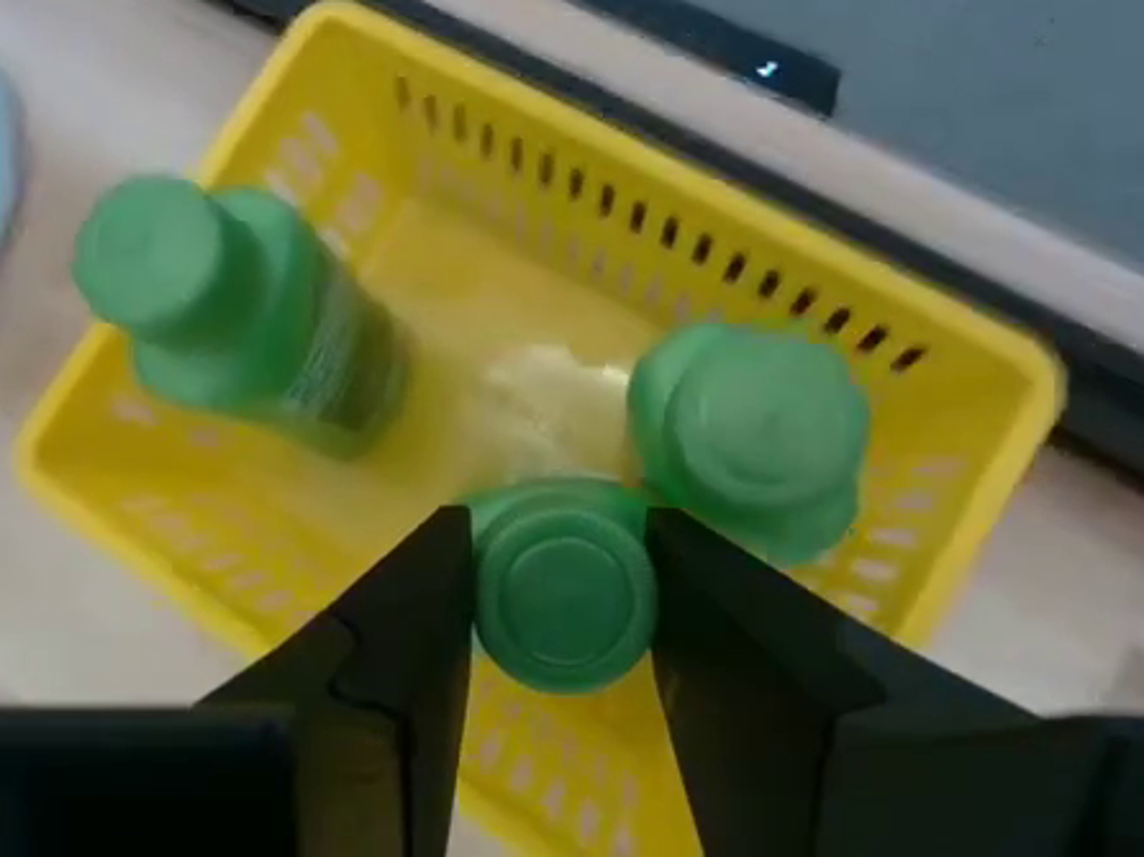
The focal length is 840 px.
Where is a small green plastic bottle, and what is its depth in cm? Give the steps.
Pixel: (265, 342)
Endpoints: (209, 409), (278, 199)
Apparent span = √((278 - 209)² + (409 - 199)²) = 221 px
Real span ≈ 3.4 cm
Distance = focal length · real span / apparent span = 840 · 3.4 / 221 = 12.9 cm
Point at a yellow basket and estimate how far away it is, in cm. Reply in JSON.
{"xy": [488, 201], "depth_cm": 19.6}
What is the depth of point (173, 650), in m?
0.20
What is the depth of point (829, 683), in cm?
6.2
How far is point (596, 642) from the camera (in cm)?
9.3
